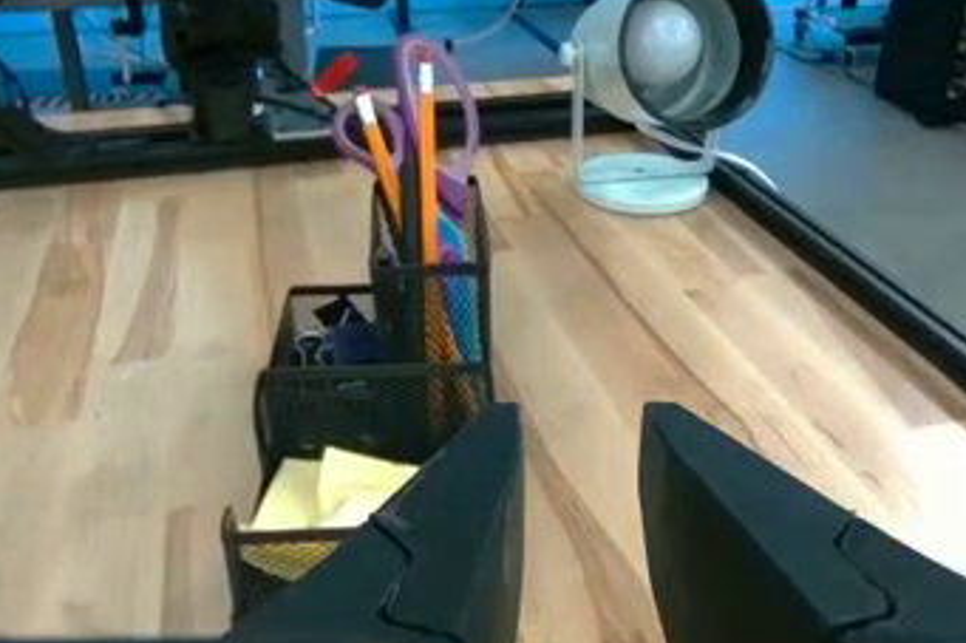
the scissors at [417, 49] lateral position vs fingertips - 6.0 cm to the left
depth reading for the scissors at [417, 49] - 48.1 cm
in-hand camera vertical offset from the gripper axis to the scissors at [417, 49] - 0.8 cm up
